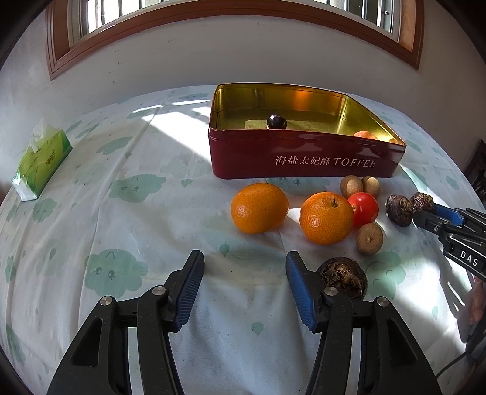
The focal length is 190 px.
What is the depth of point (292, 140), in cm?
14.9
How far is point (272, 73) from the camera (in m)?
0.49
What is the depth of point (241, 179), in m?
0.18
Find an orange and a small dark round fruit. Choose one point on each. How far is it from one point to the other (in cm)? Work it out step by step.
Orange: at (260, 206), depth ~ 12.2 cm
Small dark round fruit: at (341, 273), depth ~ 9.4 cm
Gap in the image plane ~ 6.1 cm
Depth gap = 12.2 - 9.4 = 2.8 cm
Distance = sqrt(gap in the image plane**2 + depth gap**2) = sqrt(6.1**2 + 2.8**2) = 6.7 cm
